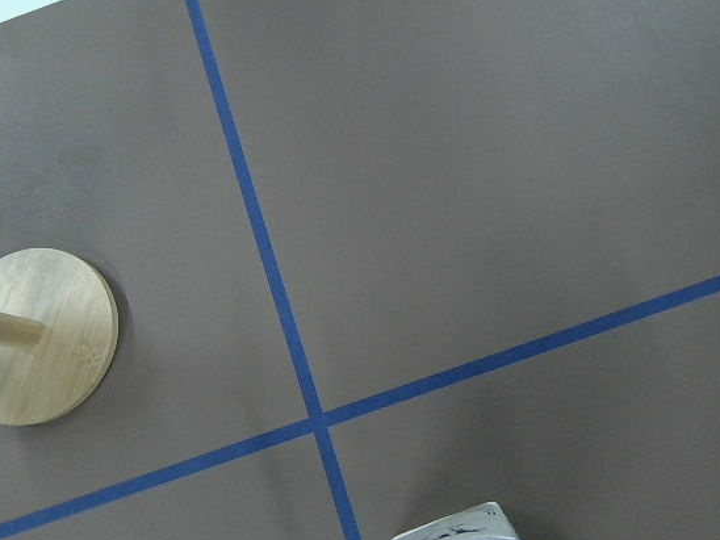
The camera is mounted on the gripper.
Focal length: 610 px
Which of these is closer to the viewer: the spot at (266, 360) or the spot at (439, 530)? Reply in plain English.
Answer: Between the spot at (266, 360) and the spot at (439, 530), the one that comes first in depth is the spot at (439, 530).
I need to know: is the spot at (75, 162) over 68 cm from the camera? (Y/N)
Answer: N
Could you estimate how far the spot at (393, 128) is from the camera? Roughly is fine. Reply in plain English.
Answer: Measured from the camera, the spot at (393, 128) is 46 cm away.
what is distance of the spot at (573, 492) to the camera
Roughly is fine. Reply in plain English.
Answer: The spot at (573, 492) sits 39 cm from the camera.
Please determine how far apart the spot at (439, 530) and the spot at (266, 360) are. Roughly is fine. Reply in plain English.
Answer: distance from the spot at (439, 530) to the spot at (266, 360) is roughly 16 cm
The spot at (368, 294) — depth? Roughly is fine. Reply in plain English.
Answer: Along the camera's viewing axis, the spot at (368, 294) is 44 cm out.
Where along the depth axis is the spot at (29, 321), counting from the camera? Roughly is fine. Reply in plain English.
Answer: In this image, the depth of the spot at (29, 321) is roughly 43 cm.
